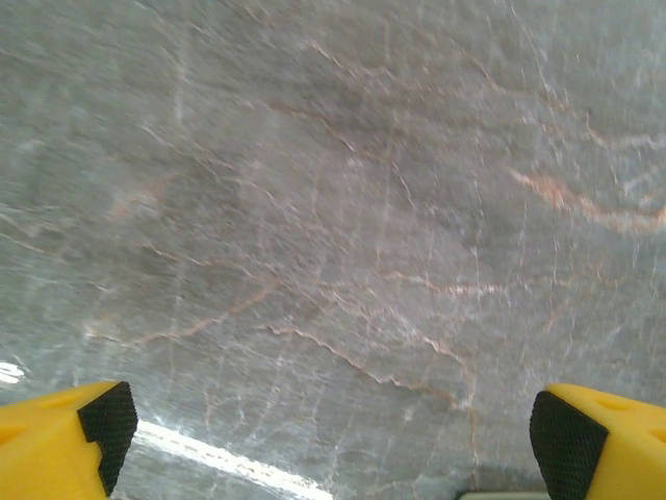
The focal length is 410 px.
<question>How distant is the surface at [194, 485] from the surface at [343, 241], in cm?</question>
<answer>10.6 centimeters</answer>
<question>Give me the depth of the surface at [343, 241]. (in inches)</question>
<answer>6.0 inches</answer>
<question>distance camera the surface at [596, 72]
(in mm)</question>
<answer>176 millimeters</answer>
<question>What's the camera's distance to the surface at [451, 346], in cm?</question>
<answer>17.5 centimeters</answer>
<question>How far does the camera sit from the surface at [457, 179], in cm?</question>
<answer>16.3 centimeters</answer>
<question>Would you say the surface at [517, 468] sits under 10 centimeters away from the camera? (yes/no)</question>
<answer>no</answer>
